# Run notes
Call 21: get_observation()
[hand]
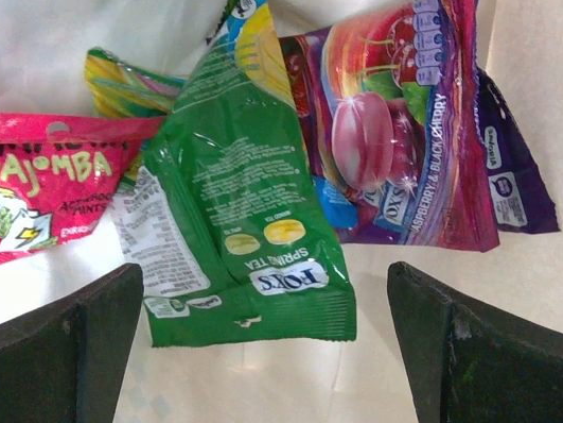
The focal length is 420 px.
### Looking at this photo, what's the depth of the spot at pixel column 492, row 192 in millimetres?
231

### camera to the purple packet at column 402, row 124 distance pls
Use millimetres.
220

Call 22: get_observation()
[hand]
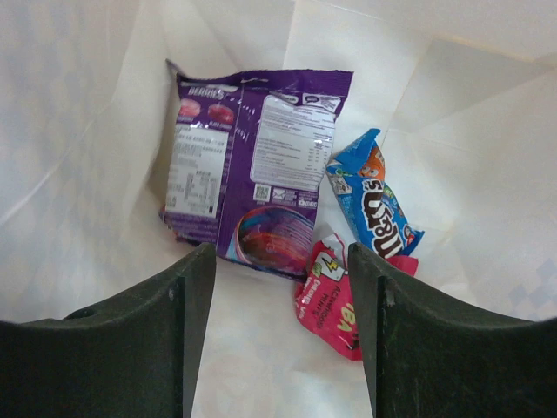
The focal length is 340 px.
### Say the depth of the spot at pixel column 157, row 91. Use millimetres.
297

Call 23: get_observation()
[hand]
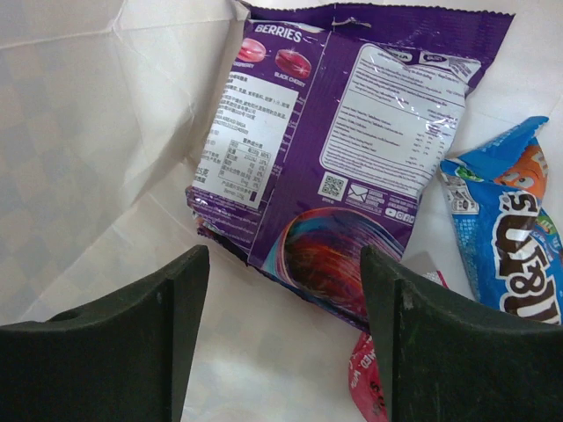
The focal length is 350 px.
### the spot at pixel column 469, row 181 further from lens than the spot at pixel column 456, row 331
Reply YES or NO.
YES

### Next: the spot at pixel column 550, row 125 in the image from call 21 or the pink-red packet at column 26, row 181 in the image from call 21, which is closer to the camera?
pink-red packet at column 26, row 181 in the image from call 21

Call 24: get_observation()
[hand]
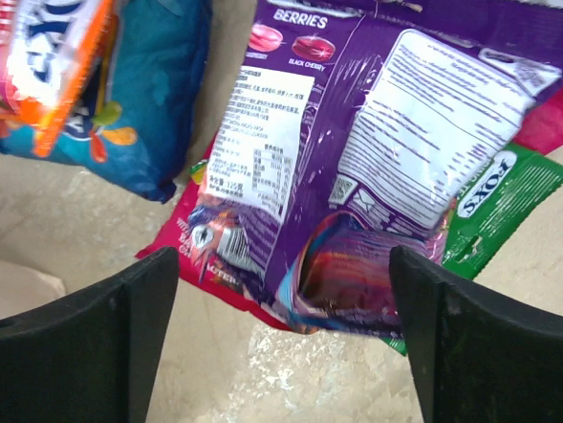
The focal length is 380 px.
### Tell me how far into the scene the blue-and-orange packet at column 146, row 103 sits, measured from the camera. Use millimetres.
229

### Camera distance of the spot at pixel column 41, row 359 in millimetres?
66

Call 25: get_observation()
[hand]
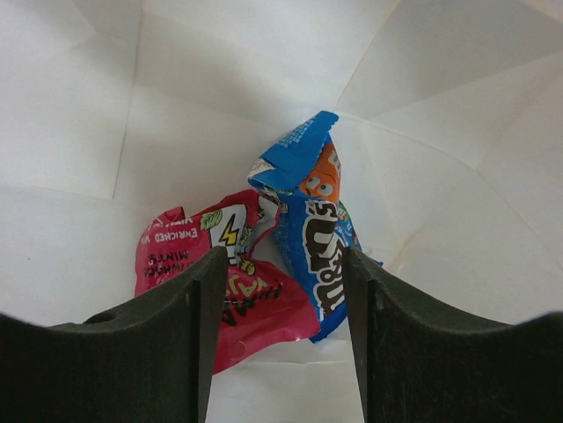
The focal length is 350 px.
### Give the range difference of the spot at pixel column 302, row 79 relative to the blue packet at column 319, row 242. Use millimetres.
43

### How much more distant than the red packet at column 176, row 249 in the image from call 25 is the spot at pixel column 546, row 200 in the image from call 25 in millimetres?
161

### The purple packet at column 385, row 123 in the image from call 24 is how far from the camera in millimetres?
137

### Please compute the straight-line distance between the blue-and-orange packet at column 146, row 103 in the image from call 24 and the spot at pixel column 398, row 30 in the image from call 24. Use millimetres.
156

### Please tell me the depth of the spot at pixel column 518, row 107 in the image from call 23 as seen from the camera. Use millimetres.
201

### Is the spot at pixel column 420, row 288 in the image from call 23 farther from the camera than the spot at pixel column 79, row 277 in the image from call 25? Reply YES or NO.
NO

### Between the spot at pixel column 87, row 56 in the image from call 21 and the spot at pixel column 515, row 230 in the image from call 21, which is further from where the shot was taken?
spot at pixel column 515, row 230 in the image from call 21

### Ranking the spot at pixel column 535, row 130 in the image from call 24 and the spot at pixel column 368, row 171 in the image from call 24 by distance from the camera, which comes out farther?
spot at pixel column 535, row 130 in the image from call 24

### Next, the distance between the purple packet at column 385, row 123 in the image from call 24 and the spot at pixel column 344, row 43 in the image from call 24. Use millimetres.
33

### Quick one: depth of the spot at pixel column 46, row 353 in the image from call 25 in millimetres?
42

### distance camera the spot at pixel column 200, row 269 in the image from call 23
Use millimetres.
135

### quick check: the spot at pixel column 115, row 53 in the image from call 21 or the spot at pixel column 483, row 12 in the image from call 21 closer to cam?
spot at pixel column 115, row 53 in the image from call 21

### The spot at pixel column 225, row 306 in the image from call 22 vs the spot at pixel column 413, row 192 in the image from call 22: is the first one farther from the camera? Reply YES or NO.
NO

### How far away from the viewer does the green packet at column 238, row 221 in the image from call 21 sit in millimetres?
197

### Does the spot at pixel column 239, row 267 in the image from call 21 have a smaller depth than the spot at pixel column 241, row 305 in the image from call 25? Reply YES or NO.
NO

